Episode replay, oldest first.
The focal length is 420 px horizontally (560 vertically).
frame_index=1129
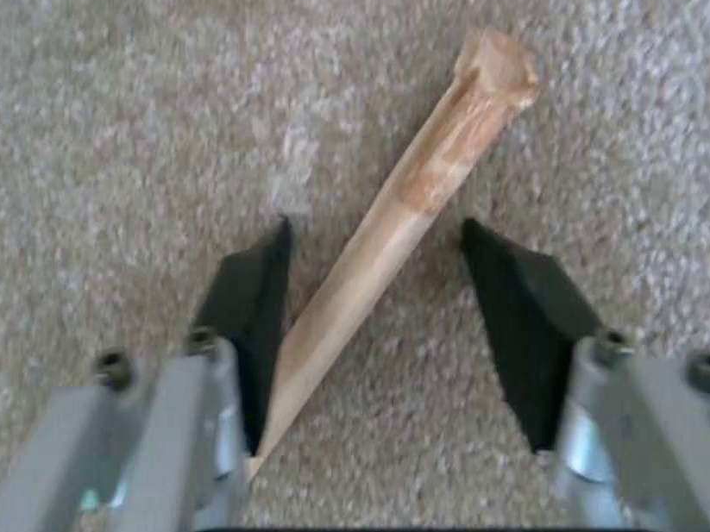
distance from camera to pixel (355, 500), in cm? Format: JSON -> {"result_cm": 12.2}
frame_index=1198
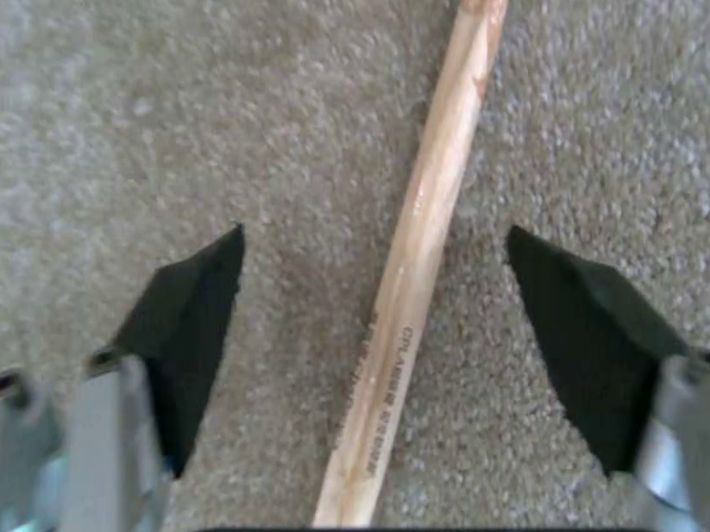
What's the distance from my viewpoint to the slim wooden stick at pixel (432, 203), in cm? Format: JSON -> {"result_cm": 12.7}
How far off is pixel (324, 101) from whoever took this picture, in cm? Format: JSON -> {"result_cm": 14.4}
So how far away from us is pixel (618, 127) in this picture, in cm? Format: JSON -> {"result_cm": 12.8}
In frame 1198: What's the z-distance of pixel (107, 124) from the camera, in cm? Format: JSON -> {"result_cm": 15.6}
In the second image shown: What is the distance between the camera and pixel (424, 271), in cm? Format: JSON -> {"result_cm": 12.5}
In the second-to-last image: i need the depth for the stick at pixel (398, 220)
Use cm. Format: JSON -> {"result_cm": 11.8}
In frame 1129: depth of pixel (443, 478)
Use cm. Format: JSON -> {"result_cm": 12.1}
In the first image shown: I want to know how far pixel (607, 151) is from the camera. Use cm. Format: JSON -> {"result_cm": 12.1}
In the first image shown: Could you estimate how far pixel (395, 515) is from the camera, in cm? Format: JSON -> {"result_cm": 12.1}
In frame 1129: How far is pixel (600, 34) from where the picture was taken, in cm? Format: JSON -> {"result_cm": 12.3}
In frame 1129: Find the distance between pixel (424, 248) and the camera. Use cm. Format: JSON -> {"result_cm": 12.5}
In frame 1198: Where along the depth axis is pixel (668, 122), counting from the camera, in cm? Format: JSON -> {"result_cm": 12.6}
